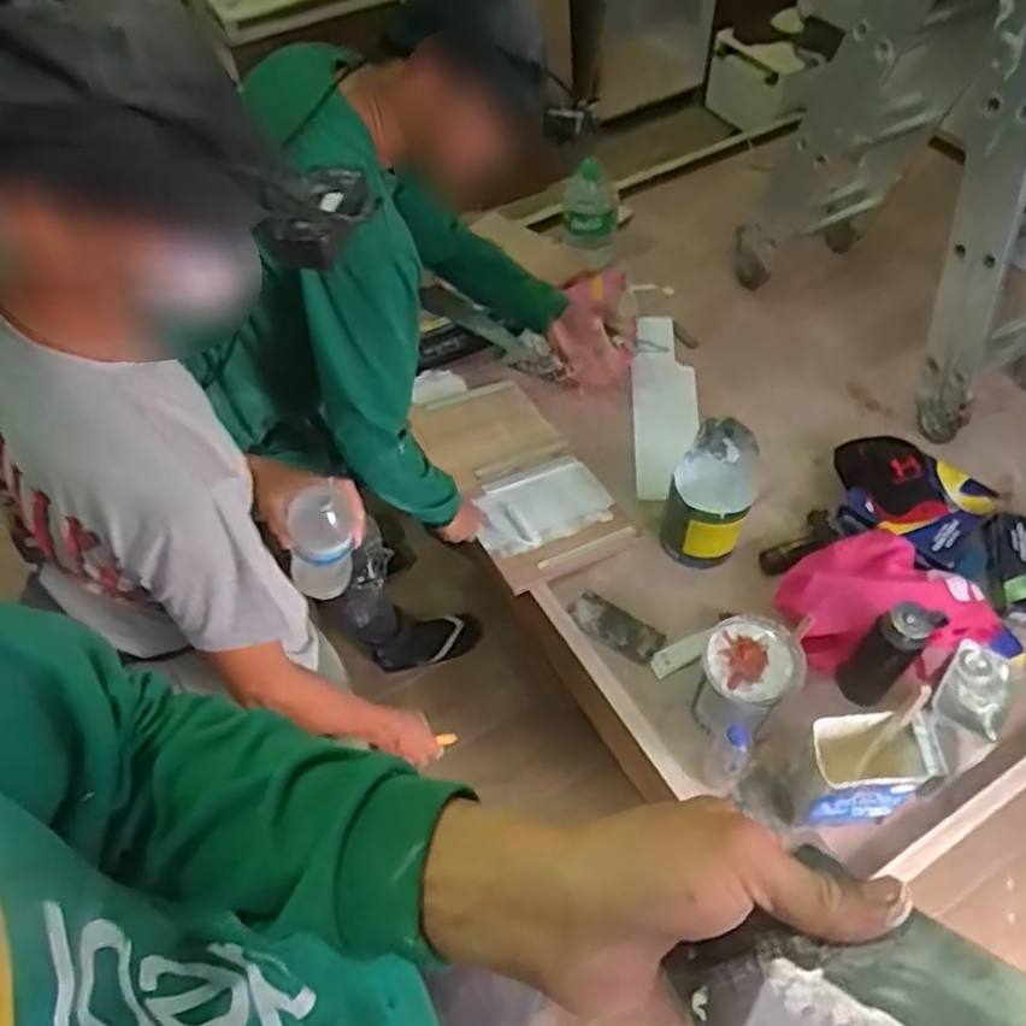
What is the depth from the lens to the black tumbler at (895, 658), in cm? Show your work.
Opposite edges: (923, 607), (848, 700)
True size across the line of sight ≈ 20.5 cm
Size in the image = √((923 − 848)² + (700 − 607)²) = 119 px
Focal length ≈ 790 px
Distance from the camera = focal length × true size / size in the image = 790 × 20.5 / 119 = 136.1 cm
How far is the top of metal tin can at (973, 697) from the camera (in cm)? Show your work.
Opposite edges: (995, 651), (958, 725)
True size across the line of sight ≈ 12.8 cm
Size in the image = √((995 − 958)² + (725 − 651)²) = 83 px
Distance from the camera = focal length × true size / size in the image = 790 × 12.8 / 83 = 121.8 cm
